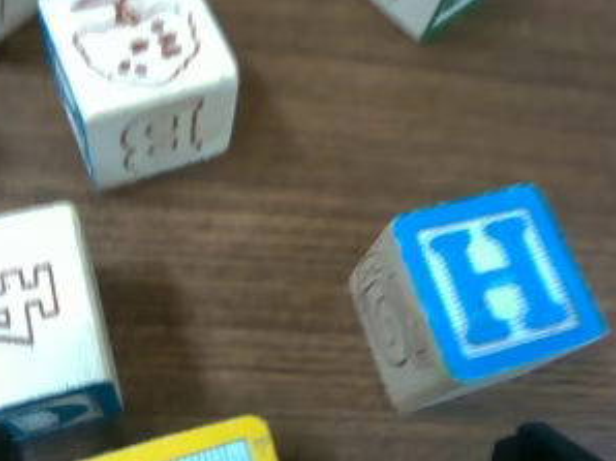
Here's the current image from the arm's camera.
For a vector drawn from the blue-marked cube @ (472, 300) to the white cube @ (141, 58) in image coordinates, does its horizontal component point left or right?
Left
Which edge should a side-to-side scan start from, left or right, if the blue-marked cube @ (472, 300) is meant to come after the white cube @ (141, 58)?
Left
